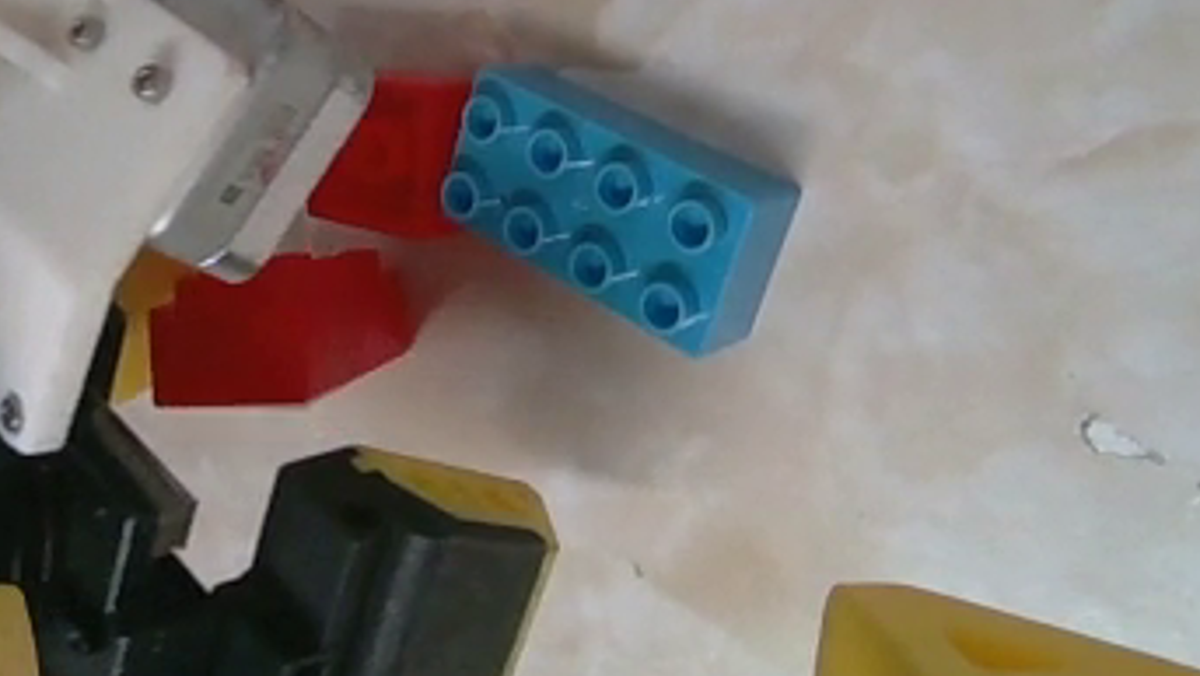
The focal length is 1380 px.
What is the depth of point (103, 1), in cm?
20.0
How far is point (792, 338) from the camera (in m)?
0.25
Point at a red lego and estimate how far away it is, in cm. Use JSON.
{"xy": [383, 187], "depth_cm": 28.4}
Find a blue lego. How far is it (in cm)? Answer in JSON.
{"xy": [631, 208], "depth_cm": 24.7}
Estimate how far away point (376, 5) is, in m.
0.31
